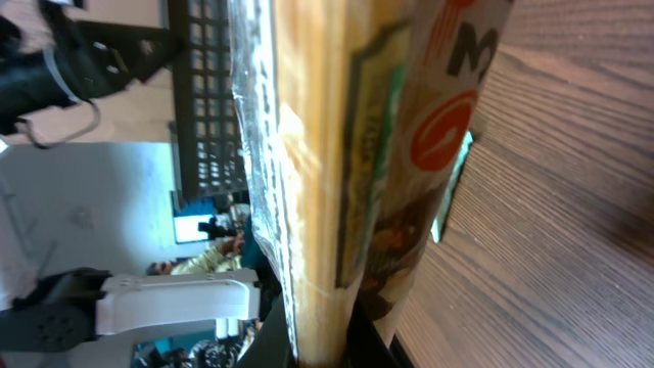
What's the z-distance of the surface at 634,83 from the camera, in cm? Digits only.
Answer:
18.6
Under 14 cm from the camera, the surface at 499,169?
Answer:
No.
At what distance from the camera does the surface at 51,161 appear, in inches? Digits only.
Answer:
110.0
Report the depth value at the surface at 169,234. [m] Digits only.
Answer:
3.181
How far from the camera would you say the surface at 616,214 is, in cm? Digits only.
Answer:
19.6
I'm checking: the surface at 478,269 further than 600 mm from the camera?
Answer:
No.
